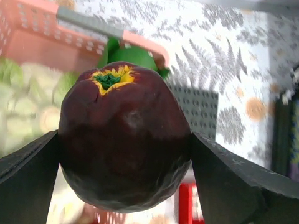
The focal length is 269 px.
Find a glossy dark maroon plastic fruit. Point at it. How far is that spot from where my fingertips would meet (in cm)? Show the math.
Where the fingertips would meet: pixel (124, 138), depth ~ 14.9 cm
Glossy dark maroon plastic fruit: pixel (121, 109), depth ~ 11.7 cm
Forward = object depth - fingertip depth = 11.7 - 14.9 = -3.2 cm
Right of the fingertips ~ -0.1 cm
Down from the fingertips ~ -1.7 cm
Total distance = sqrt(forward**2 + right**2 + down**2) = sqrt((-3.2)**2 + (-0.1)**2 + (-1.7)**2) = 3.6 cm
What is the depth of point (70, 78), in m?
0.32
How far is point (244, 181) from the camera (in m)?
0.08
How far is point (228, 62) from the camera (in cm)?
45.3
